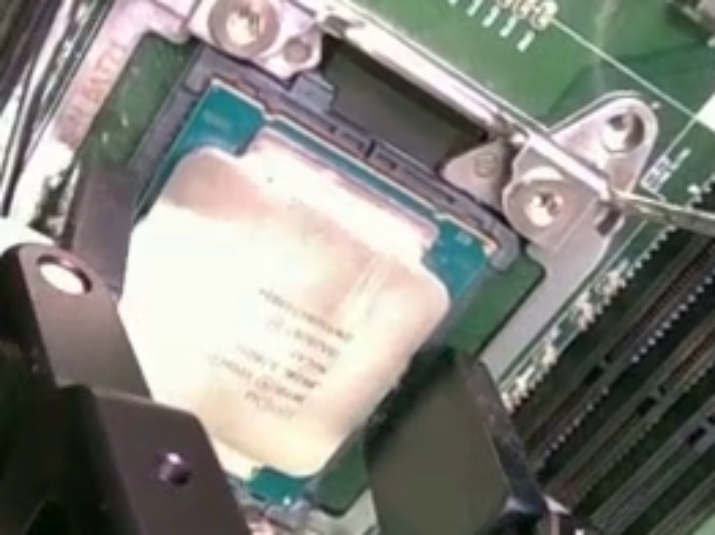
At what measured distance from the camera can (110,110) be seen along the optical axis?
0.471ft

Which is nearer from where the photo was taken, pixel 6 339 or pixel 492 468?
pixel 6 339

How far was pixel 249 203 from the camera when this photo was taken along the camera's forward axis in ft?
0.471

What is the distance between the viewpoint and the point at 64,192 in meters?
0.147

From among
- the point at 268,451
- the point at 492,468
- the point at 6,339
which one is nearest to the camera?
the point at 6,339

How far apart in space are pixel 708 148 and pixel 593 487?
0.184 ft

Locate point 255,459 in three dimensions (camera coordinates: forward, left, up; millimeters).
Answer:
(163, 16, -29)

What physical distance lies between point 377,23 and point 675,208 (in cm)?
4.3

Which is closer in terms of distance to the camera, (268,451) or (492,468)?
(492,468)

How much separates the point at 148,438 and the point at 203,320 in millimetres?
63

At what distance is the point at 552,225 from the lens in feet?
0.506

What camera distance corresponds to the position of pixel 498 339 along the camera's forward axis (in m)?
0.165

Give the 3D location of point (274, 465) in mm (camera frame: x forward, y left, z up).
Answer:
(163, 13, -30)

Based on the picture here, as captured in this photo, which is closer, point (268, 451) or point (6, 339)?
point (6, 339)

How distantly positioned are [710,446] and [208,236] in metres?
0.087

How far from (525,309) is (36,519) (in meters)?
0.092

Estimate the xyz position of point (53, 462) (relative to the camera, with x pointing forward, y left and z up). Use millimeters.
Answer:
(89, 26, -17)

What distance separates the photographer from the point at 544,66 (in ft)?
0.491

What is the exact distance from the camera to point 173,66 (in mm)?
142

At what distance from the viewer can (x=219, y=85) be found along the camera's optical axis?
0.459 feet

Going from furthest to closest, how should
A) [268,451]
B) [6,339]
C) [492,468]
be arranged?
1. [268,451]
2. [492,468]
3. [6,339]

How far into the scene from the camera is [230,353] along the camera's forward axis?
154 millimetres
